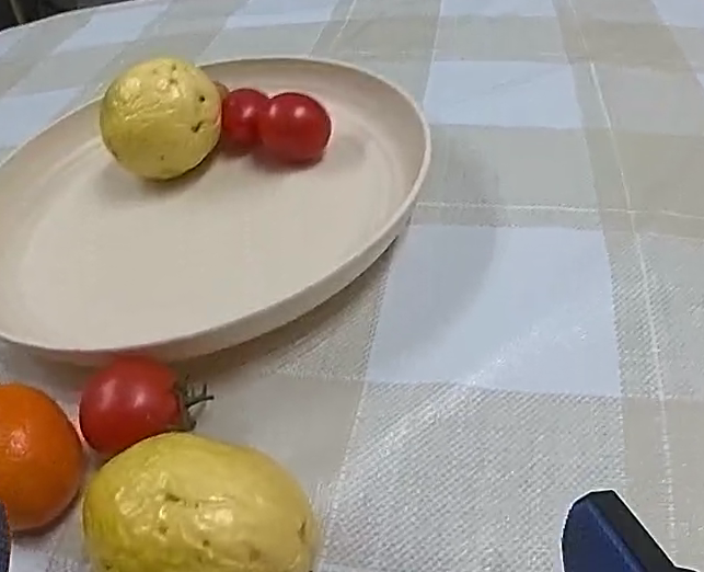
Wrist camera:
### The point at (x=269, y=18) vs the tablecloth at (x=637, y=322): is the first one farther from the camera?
yep

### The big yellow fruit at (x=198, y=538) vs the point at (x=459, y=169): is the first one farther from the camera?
nope

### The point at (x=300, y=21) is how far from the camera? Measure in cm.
46.2 centimetres

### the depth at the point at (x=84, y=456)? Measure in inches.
7.8 inches

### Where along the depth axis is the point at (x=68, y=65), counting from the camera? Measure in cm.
45.8 centimetres

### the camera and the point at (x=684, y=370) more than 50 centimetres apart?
nope

